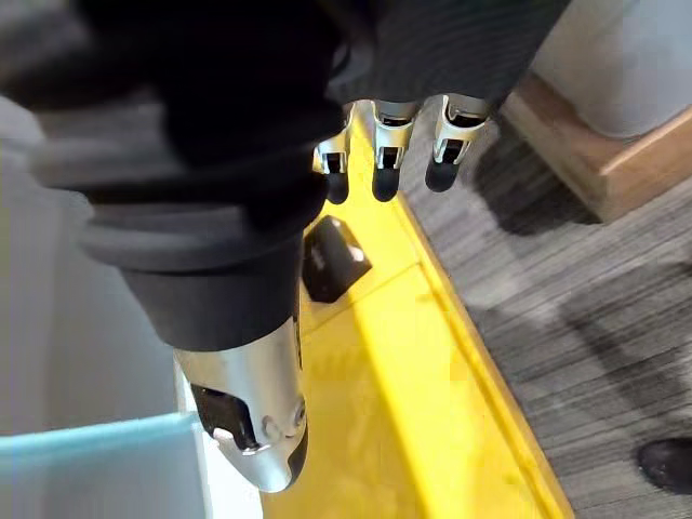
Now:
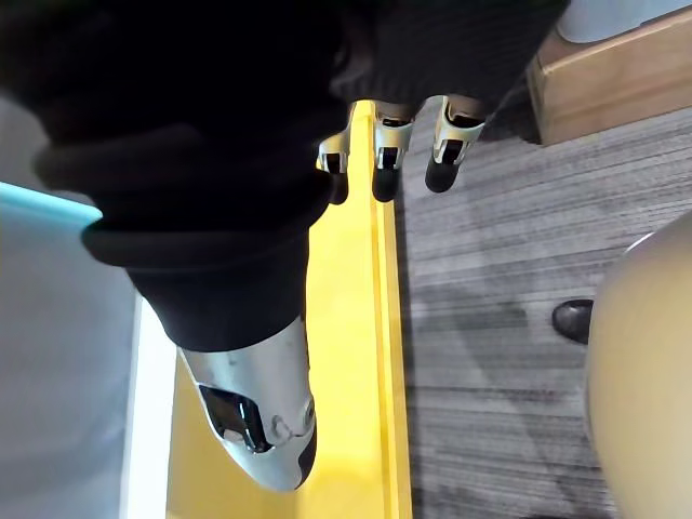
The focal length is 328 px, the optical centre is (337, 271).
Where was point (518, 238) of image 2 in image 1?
[634, 330]
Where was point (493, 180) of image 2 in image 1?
[566, 272]
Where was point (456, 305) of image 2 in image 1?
[599, 430]
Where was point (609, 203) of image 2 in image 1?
out of view
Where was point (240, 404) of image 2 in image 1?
on the gripper
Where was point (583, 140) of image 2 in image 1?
[648, 205]
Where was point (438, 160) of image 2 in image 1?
on the gripper
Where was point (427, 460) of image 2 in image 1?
out of view
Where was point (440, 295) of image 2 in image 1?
[571, 422]
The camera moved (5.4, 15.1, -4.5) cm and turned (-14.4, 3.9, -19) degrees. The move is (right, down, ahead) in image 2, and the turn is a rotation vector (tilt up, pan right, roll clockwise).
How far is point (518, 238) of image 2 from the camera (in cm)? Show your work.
Same point in image 1: (634, 330)
Lens distortion: small
Without the rotation = (634, 330) rotated by (14.4, -3.9, 19) degrees = (565, 328)
Shift in y = 328 − 238 = 90 px
Pixels from centre = 328 − 271 = 57 px
Depth = (focal length × move down − pixels from centre × move ahead) ÷ shift = (328 × 15.1 − 57 × (-4.5)) ÷ 90 = (4952.8 − (-256.5)) ÷ 90 = 5209.3 ÷ 90 = 57.9 cm
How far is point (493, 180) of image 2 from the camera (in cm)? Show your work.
Same point in image 1: (566, 272)
Lens distortion: small
Without the rotation = (566, 272) rotated by (14.4, -3.9, 19) degrees = (536, 260)
Shift in y = 260 − 180 = 80 px
Pixels from centre = 260 − 271 = -11 px
Depth = (focal length × move down − pixels from centre × move ahead) ÷ shift = (328 × 15.1 − (-11) × (-4.5)) ÷ 80 = (4952.8 − 49.5) ÷ 80 = 4903.3 ÷ 80 = 61.3 cm
